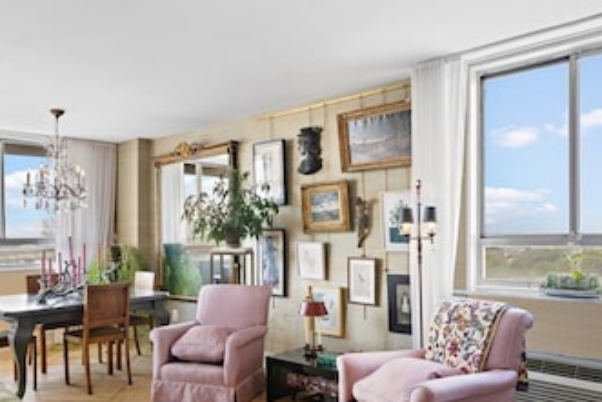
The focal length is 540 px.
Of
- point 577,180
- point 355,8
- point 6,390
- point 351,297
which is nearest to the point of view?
point 6,390

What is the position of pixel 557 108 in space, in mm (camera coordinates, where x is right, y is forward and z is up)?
(1658, 3693, 588)

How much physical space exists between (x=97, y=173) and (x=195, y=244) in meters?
1.67

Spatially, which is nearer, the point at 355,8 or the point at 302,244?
the point at 355,8

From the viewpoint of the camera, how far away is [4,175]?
5977mm

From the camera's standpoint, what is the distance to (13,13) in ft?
9.35

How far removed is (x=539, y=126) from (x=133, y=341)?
4622mm

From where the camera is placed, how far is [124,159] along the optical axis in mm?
6513

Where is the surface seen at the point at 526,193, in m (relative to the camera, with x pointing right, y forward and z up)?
(1.52, 3.80, 0.04)

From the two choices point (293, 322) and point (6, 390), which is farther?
point (293, 322)

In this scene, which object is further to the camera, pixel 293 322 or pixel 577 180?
pixel 293 322

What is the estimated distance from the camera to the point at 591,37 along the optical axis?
11.3 ft

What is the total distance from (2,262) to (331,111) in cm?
404

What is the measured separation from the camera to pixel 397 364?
2973 mm

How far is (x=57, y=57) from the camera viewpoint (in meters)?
3.53

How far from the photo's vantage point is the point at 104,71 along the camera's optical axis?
385 centimetres

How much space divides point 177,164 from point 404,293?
3.08 meters

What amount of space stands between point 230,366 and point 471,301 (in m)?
1.72

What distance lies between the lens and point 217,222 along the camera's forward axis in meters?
4.87

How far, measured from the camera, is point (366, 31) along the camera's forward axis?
327 cm

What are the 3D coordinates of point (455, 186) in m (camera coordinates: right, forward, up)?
(1.05, 3.82, 0.09)

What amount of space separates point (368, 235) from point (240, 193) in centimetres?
130

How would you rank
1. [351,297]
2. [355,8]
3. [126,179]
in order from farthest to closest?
[126,179] → [351,297] → [355,8]
